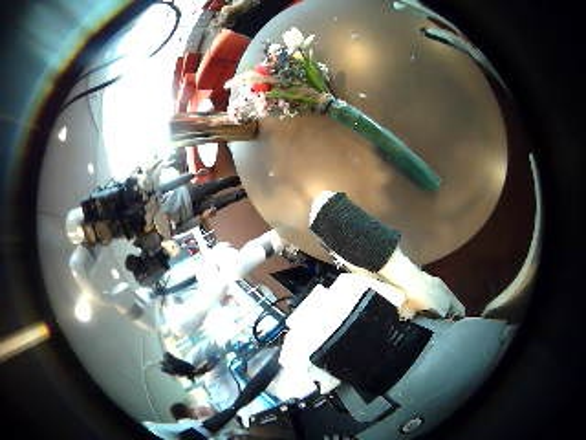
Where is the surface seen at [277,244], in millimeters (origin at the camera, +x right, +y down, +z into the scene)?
(-45, 111, 552)

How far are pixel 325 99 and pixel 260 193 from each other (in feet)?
1.288

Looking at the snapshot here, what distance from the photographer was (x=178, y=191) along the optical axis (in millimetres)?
1012

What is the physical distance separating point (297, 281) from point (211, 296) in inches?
13.50

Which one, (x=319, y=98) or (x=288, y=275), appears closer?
(x=319, y=98)

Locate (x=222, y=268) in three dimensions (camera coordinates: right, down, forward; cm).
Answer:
(-23.0, 17.9, 43.6)

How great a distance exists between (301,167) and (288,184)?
0.242ft

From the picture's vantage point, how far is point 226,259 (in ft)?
1.470

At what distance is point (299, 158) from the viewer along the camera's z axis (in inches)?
14.13

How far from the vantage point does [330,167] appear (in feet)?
1.018

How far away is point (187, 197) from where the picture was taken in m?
1.084

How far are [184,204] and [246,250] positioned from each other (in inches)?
38.84

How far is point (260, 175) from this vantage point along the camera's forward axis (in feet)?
1.628

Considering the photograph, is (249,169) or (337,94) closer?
(337,94)

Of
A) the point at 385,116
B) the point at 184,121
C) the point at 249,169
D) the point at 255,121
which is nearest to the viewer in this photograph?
the point at 385,116

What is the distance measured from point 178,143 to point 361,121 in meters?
0.435

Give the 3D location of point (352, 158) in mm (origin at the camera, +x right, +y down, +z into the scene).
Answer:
(137, -125, 266)

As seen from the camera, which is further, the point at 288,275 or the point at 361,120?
the point at 288,275

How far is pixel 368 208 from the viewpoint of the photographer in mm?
280

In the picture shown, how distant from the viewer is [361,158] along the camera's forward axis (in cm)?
25.3

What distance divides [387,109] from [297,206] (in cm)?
33.9

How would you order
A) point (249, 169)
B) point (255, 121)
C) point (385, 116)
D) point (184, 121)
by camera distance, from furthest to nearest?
point (249, 169)
point (255, 121)
point (184, 121)
point (385, 116)

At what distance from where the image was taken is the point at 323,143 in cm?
29.8
